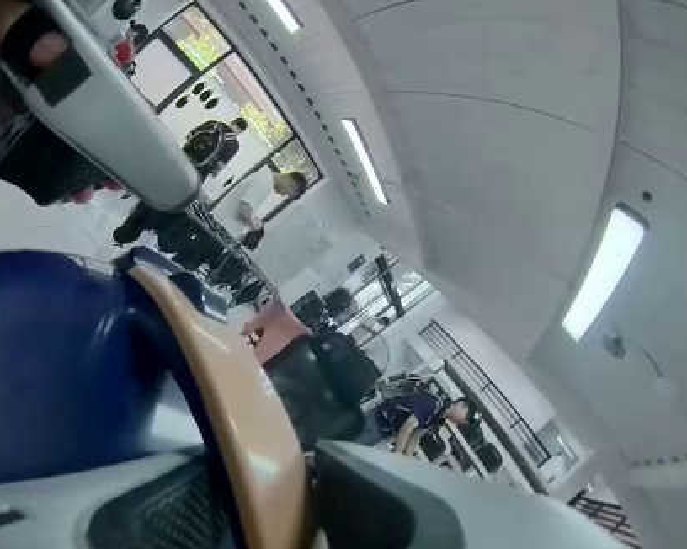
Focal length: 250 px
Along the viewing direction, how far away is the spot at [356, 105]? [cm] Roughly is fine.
About 268 cm from the camera.
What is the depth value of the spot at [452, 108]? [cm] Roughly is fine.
Estimated at 186 cm.
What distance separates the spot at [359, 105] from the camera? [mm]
It's 2617 mm away.
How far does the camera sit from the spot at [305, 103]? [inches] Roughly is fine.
The spot at [305, 103] sits about 139 in away.
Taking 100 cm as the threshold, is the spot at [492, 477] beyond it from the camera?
yes
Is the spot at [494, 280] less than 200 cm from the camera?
no
